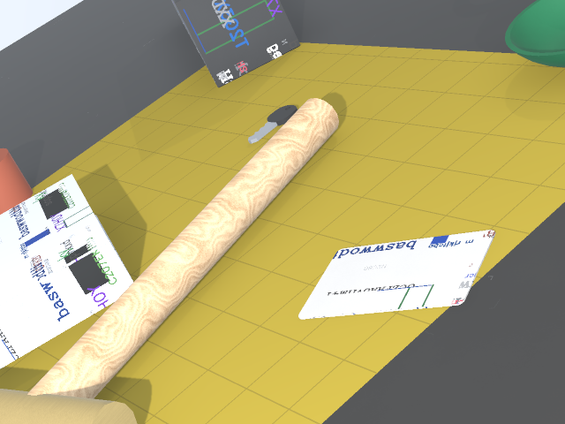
[request] Tell me the distance between the surface at x=354, y=370 and the surface at x=185, y=186.
[reply] approx. 0.274 metres
[request] Estimate the camera's range to the surface at x=354, y=370.
[reply] approx. 0.515 metres
[request] Between the card located at x=399, y=276 and the key located at x=274, y=121, what's the distance?
[reply] approx. 0.241 metres
[request] Determine whether the card located at x=399, y=276 is located at a distance greater than 1 metre from the camera. Answer yes or no.
[reply] no
[request] How far from the camera would you say the key located at x=274, y=121 is?
[reply] approx. 0.778 metres
[request] Which one is more distant from the lens: the surface at x=66, y=205 or the surface at x=74, y=356?
[reply] the surface at x=66, y=205
